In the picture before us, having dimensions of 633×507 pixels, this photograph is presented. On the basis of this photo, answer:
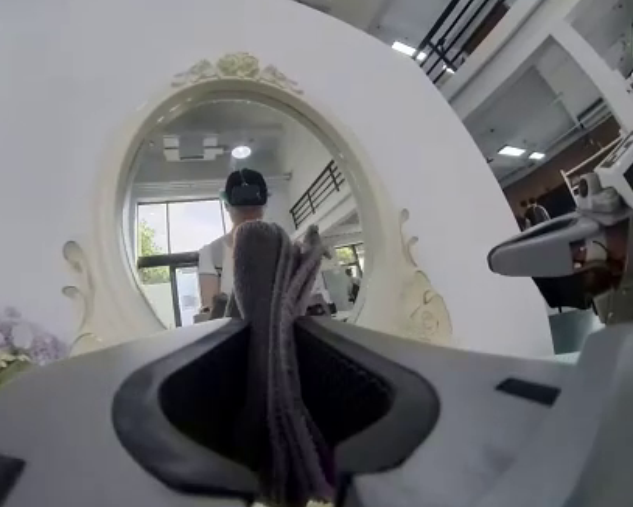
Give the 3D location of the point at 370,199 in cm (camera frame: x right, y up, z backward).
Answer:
(11.4, 10.7, -47.9)

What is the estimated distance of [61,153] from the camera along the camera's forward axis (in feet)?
0.775

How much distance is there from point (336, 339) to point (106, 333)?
12.20 inches

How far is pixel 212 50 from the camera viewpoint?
438mm

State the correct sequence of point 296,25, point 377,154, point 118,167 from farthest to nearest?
1. point 296,25
2. point 377,154
3. point 118,167

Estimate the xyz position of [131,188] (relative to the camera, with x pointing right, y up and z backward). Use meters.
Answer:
(-0.302, 0.095, -0.301)

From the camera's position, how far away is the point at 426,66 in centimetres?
280.6

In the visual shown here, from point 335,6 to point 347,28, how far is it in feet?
14.536

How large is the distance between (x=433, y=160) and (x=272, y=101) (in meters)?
0.527

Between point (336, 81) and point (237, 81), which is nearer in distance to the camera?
point (237, 81)

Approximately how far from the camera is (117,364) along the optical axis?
57 millimetres

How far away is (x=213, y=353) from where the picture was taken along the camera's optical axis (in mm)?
83

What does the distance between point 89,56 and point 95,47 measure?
0.161 ft

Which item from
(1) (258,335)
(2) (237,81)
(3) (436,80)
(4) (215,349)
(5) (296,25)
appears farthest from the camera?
(3) (436,80)

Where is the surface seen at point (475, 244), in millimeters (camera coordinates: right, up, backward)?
(469, 8, -661)

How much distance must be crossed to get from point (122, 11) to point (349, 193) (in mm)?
947

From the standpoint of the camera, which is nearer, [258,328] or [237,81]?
[258,328]

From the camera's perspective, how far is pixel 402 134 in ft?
2.166

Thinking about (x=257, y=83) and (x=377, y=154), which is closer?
(x=257, y=83)

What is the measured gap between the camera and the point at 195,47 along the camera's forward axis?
1.368ft

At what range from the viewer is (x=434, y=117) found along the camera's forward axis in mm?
825

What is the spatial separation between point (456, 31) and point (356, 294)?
408.7 cm

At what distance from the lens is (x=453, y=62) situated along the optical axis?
7.956 feet
